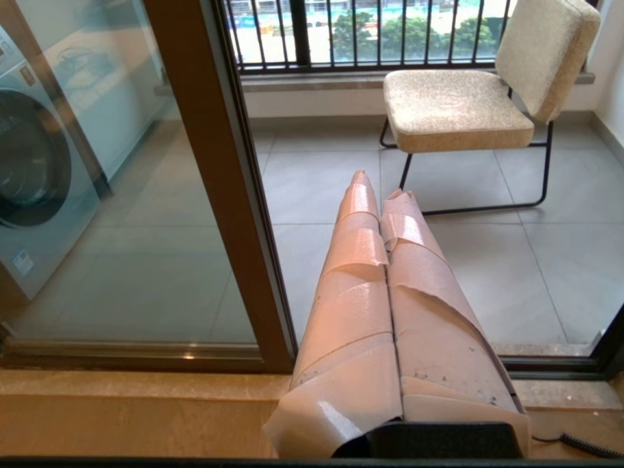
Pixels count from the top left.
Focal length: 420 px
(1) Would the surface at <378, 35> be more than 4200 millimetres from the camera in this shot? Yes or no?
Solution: no
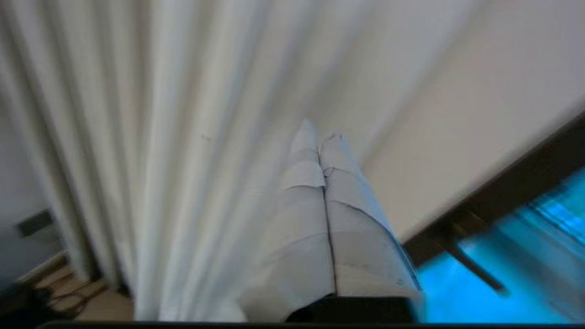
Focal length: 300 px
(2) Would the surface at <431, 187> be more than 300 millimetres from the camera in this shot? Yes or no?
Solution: yes
